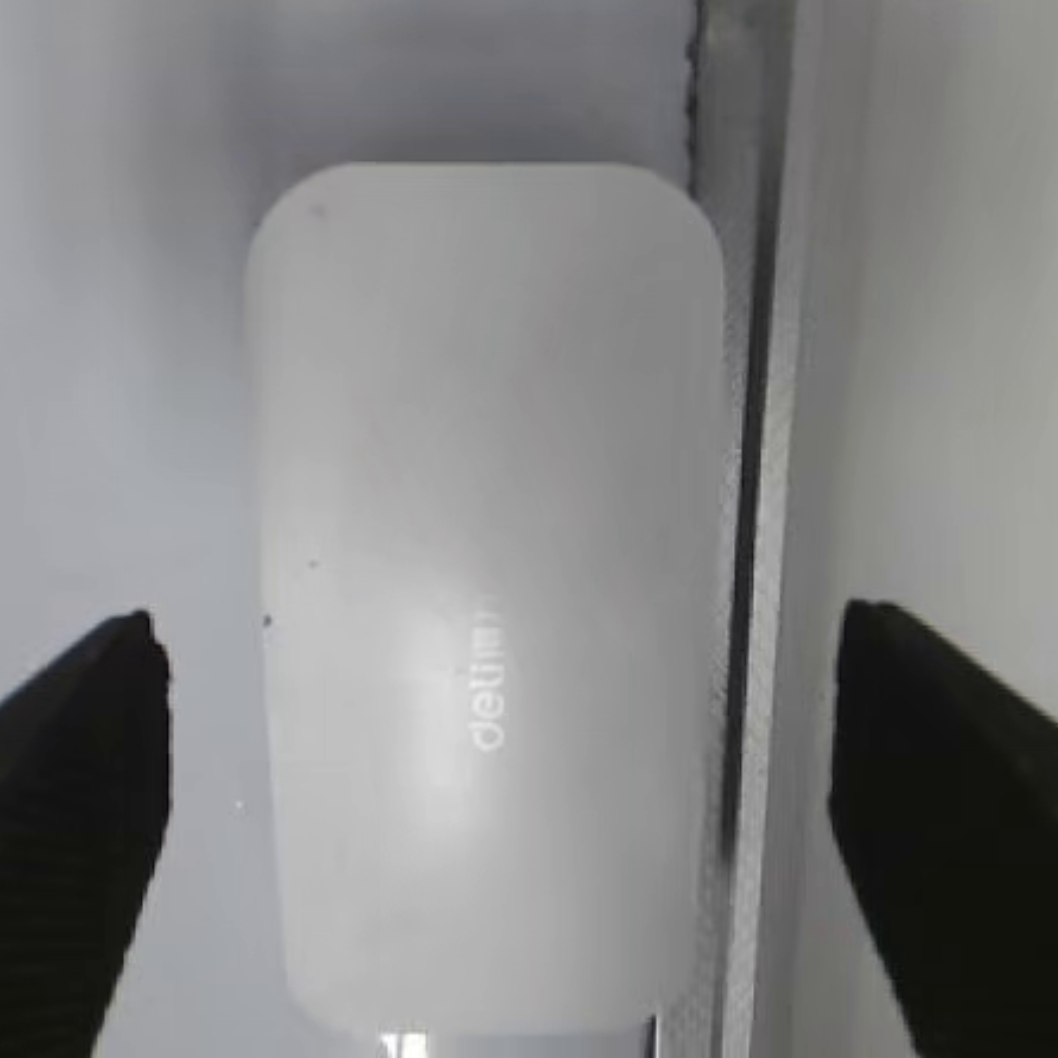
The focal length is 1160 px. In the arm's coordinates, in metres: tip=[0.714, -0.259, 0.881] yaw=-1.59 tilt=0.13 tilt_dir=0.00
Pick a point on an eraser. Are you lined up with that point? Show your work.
Eraser: pixel (486, 583)
Going straight down, the gripper lands at: (493, 541)
Gap right in the picture ~ -0.001 m
Gap up in the picture ~ -0.006 m
Picture right, in the arm's axes = (cos(yaw), sin(yaw)) = (cos(-1.59), sin(-1.59)) = (-0.019, -1.000)
Picture up, in the arm's axes = (-sin(yaw), cos(yaw)) = (1.000, -0.019)
Move = gap right * picture right + gap up * picture up = -0.001 * (-0.019, -1.000) + (-0.006) * (1.000, -0.019) = (-0.006, 0.001) m
Goal = tip + move = (0.714, -0.259) + (-0.006, 0.001) = (0.708, -0.258) m
Distance to move = sqrt((-0.006)**2 + 0.001**2) = 0.006 m
Lined up (within 0.02 m)? 0.006 < 0.02, so yes
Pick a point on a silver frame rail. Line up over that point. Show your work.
Silver frame rail: pixel (754, 391)
Going straight down, the gripper lands at: (493, 541)
Gap right in the picture ~ 0.043 m
Gap up in the picture ~ 0.013 m
Picture right, in the arm's axes = (cos(yaw), sin(yaw)) = (cos(-1.59), sin(-1.59)) = (-0.019, -1.000)
Picture up, in the arm's axes = (-sin(yaw), cos(yaw)) = (1.000, -0.019)
Move = gap right * picture right + gap up * picture up = 0.043 * (-0.019, -1.000) + 0.013 * (1.000, -0.019) = (0.012, -0.043) m
Goal = tip + move = (0.714, -0.259) + (0.012, -0.043) = (0.726, -0.302) m
Distance to move = sqrt(0.012**2 + (-0.043)**2) = 0.045 m
Lined up before moving (within 0.02 m)? 0.045 >= 0.02, so no
